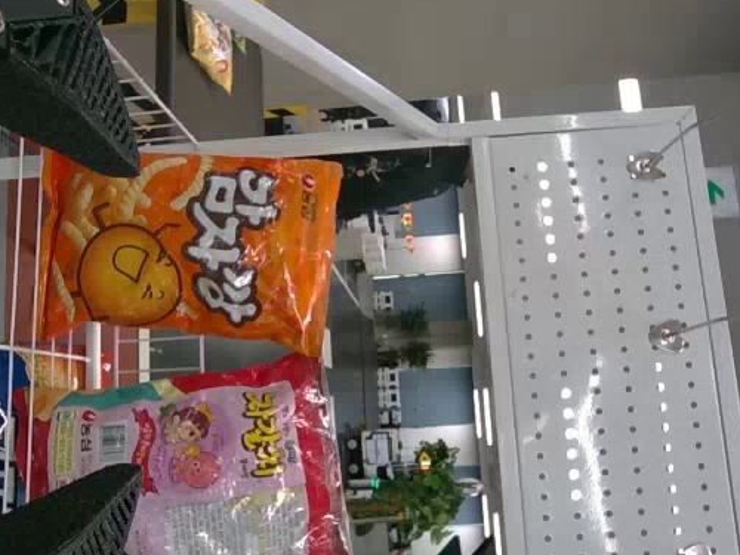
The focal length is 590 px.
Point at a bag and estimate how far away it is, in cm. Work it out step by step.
Location: (206, 243)
Edge pixels: (42, 241), (330, 258)
Span in the image = √((330 − 42)² + (258 − 241)²) = 289 px
Physical span ≈ 21.9 cm
Distance = focal length × physical span / span in the image = 590 × 21.9 / 289 = 44.7 cm
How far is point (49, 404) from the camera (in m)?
0.416
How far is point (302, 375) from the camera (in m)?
0.467
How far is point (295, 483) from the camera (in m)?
0.438
